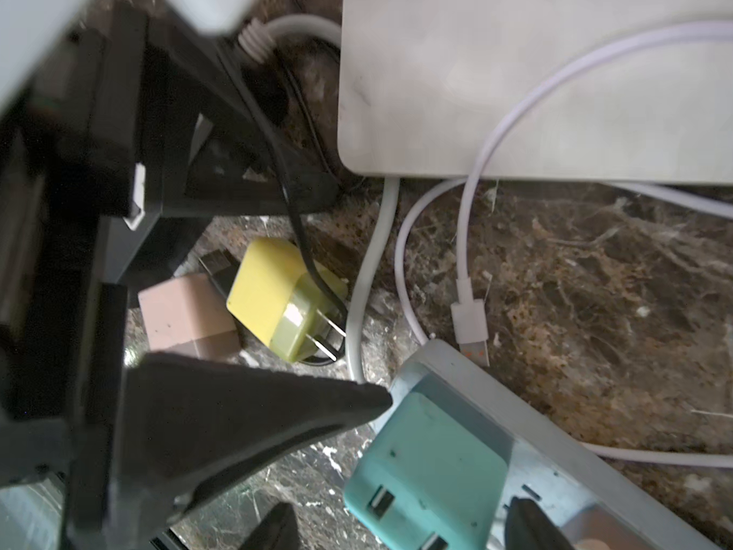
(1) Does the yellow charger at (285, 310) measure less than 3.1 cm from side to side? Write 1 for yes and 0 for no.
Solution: 0
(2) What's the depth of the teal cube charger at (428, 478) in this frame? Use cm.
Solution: That's 11 cm.
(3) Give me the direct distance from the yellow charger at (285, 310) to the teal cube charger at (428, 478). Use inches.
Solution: I get 4 in.
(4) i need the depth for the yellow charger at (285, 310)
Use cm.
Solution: It's 16 cm away.
